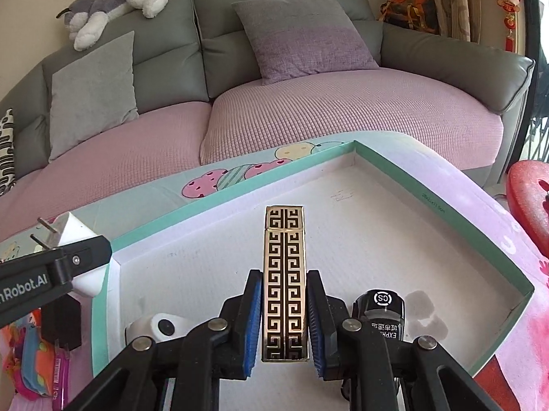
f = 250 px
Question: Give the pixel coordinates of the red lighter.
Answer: I can't see the red lighter here.

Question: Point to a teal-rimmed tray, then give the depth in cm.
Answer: 431,201, 18.5 cm

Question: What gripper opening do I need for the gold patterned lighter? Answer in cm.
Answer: Around 1.9 cm

